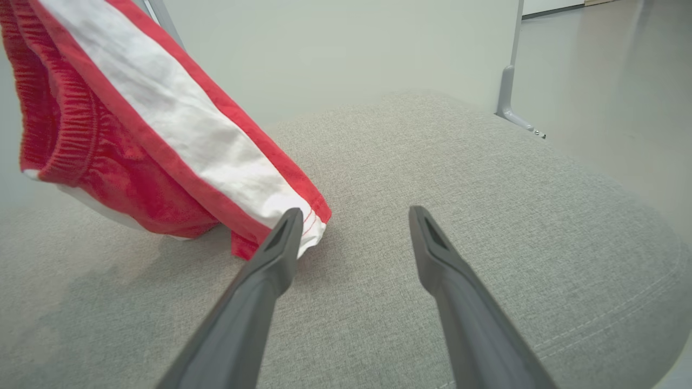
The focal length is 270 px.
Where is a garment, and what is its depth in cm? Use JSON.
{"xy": [140, 138], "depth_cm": 15.9}
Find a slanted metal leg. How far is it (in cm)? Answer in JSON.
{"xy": [505, 96], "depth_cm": 94.6}
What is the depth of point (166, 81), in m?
0.161
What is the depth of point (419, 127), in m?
0.367
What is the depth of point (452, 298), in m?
0.069
